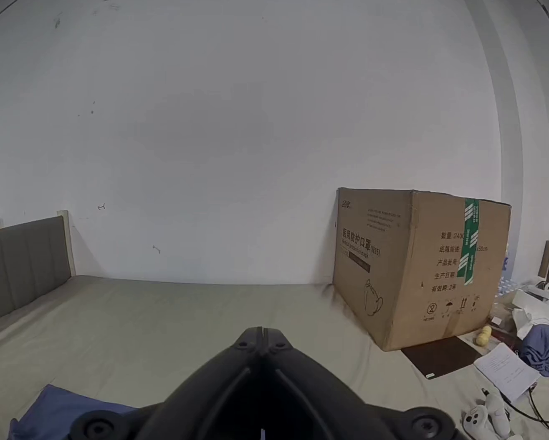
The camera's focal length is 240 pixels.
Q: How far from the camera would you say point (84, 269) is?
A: The depth is 1079 mm.
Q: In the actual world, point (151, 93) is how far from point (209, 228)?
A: Best guess: 778 mm.
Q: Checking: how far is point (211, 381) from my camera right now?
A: Somewhere near 65 mm.
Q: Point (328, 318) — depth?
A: Around 843 mm.
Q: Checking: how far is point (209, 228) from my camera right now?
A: Close to 1135 mm.
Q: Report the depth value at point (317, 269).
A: Roughly 1219 mm.
